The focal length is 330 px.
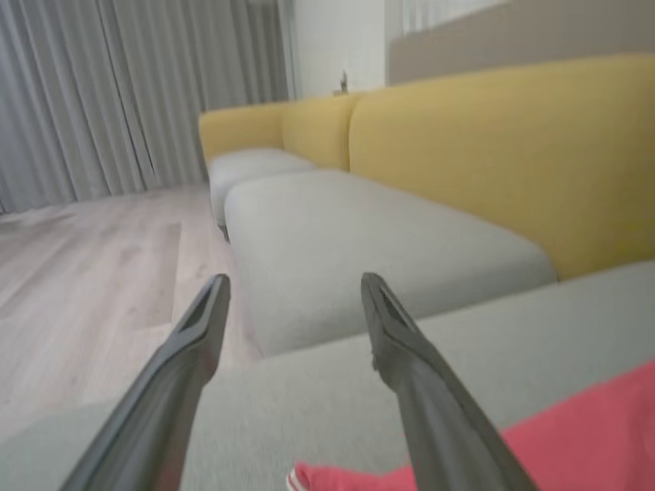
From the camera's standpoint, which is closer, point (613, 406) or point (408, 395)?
point (408, 395)

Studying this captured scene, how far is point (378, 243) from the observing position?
2.223 feet

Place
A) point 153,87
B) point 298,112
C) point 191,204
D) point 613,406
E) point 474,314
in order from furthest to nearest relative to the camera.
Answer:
point 153,87 > point 191,204 > point 298,112 > point 474,314 > point 613,406

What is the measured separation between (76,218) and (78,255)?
0.97 m

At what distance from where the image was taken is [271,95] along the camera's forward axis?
3384mm

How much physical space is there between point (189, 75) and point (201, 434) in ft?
11.43

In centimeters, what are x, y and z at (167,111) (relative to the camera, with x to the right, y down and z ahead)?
(-151.8, -128.0, 306.0)

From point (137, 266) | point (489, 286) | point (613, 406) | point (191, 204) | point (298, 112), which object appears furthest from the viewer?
point (191, 204)

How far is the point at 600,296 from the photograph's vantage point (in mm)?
452

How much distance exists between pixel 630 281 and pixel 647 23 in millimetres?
656

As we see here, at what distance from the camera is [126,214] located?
242.9 centimetres

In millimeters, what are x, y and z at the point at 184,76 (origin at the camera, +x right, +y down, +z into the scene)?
(-1334, -1584, 3029)

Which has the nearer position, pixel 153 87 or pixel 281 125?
pixel 281 125

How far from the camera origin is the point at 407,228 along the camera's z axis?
734 mm

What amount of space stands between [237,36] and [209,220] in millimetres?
2051

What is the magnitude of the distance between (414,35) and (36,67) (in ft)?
10.15

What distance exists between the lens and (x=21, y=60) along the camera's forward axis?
8.217 feet

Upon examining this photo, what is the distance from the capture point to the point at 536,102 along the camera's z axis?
72.9cm

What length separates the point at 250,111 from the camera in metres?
2.65

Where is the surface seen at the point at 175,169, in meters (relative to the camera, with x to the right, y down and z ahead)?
(-1.525, -0.769, 3.238)

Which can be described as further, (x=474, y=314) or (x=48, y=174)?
(x=48, y=174)

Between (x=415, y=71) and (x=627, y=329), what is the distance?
144.7 centimetres

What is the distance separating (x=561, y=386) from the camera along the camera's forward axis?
0.30 meters
